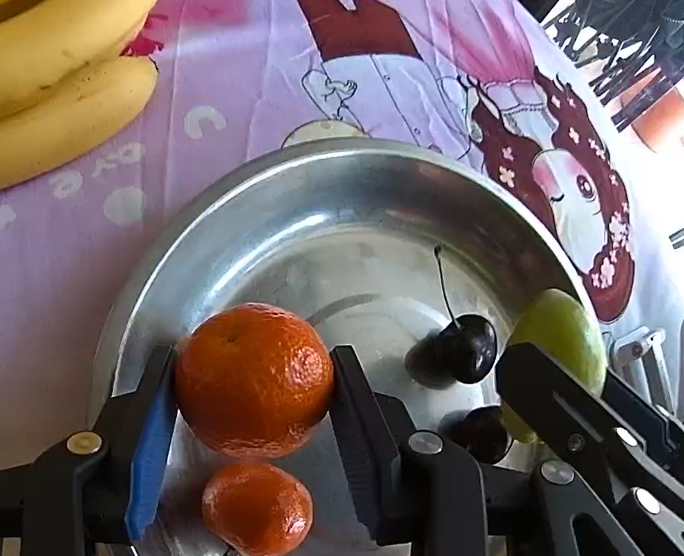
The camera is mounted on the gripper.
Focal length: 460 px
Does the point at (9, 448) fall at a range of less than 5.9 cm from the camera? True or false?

False

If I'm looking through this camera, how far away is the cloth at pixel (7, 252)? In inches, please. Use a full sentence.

From the lens, the cloth at pixel (7, 252) is about 5.8 in away.

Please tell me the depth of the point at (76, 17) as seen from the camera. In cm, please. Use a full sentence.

The point at (76, 17) sits 13.3 cm from the camera.

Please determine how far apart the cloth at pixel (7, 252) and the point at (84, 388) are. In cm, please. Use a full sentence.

The distance separating the cloth at pixel (7, 252) and the point at (84, 388) is roughly 6.6 cm.

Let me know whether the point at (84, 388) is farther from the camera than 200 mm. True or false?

False

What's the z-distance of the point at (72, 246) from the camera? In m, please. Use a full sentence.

Relative to the camera, the point at (72, 246) sits at a depth of 0.160 m.

